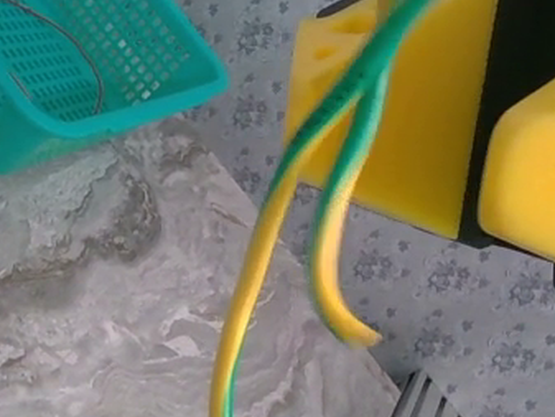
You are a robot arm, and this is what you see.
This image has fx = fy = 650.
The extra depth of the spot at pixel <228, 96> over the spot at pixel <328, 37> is 0.648 metres.
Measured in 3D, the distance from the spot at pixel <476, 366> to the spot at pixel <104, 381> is 0.470 metres.
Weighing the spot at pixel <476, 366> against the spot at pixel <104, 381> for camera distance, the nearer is the spot at pixel <104, 381>.
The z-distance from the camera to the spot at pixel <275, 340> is 0.617 metres.
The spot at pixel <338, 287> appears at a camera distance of 0.793 metres.
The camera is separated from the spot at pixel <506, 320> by 0.726 metres.
